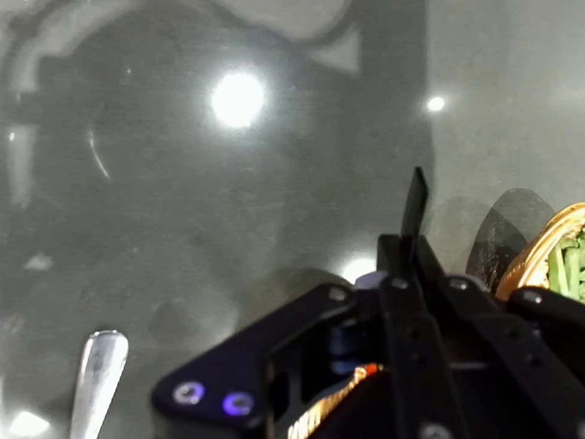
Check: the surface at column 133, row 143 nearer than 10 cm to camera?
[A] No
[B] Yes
A
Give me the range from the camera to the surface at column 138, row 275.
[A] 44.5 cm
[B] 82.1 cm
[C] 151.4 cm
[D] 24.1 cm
D
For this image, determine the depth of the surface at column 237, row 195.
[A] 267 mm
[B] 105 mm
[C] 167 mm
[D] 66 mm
A
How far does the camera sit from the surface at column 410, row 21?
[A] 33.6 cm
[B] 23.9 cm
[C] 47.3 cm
A
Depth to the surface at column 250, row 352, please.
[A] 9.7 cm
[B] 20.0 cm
A
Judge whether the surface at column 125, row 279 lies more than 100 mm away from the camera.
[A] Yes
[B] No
A
